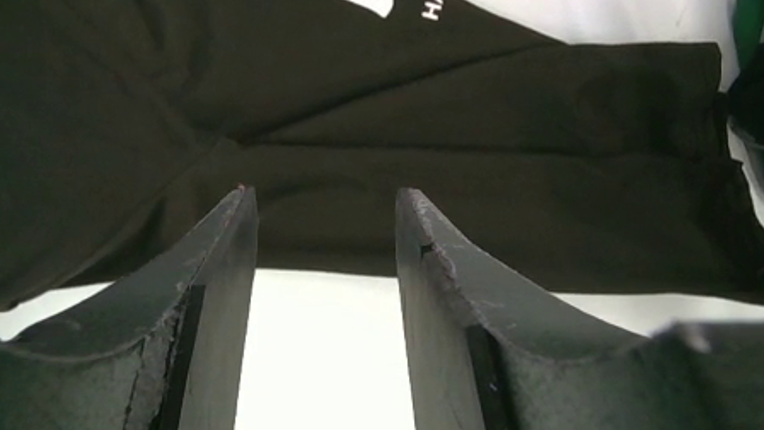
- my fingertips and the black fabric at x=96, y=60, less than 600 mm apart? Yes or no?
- Yes
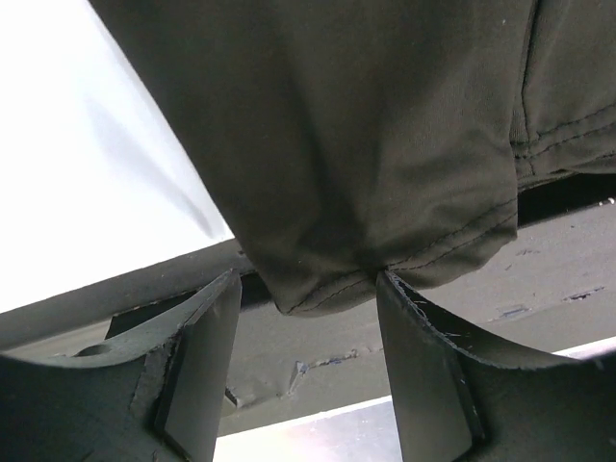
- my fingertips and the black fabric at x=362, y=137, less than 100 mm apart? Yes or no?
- Yes
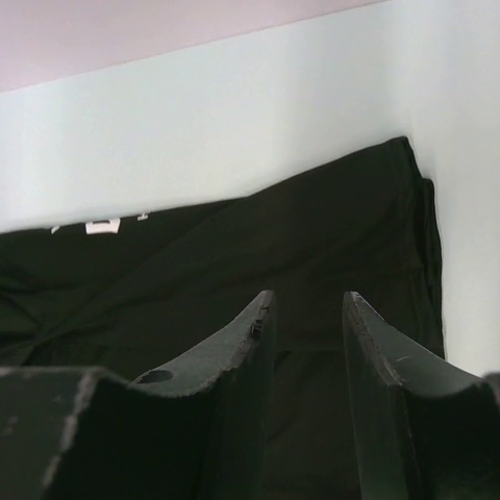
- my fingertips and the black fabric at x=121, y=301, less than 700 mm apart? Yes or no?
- Yes
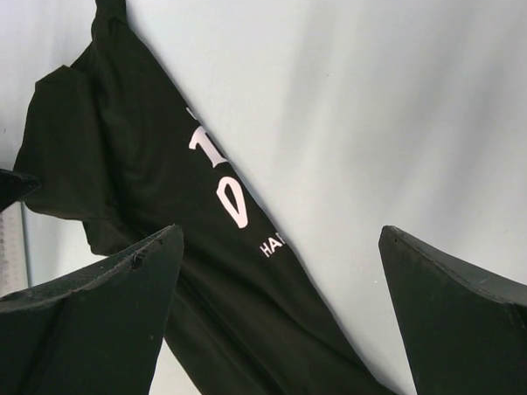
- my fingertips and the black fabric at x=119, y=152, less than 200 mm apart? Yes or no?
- No
